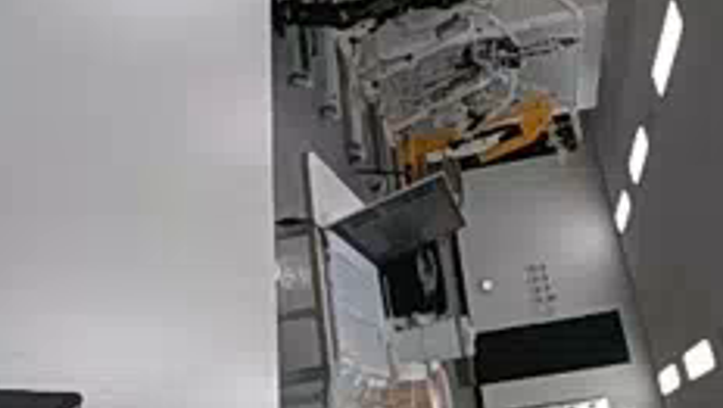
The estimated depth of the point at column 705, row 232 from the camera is 5.86 m.
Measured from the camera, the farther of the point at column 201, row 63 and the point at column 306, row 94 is the point at column 306, row 94.
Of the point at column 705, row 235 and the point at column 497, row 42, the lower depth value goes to the point at column 497, row 42.
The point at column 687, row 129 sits 5.74 m from the camera.
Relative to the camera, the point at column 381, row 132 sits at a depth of 5.88 m.
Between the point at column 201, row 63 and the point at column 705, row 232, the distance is 6.19 m.
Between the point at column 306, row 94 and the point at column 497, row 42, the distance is 1.32 m.
